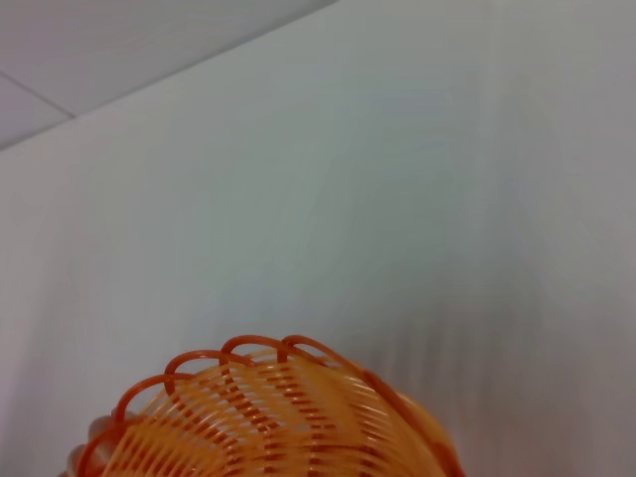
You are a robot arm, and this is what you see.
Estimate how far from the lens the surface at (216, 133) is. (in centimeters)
about 42 cm
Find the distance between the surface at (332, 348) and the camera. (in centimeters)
about 29 cm
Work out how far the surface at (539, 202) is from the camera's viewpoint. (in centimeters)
about 26 cm
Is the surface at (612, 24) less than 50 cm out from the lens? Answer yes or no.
yes
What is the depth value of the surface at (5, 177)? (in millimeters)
about 610 mm
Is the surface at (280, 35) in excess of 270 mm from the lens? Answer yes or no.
yes
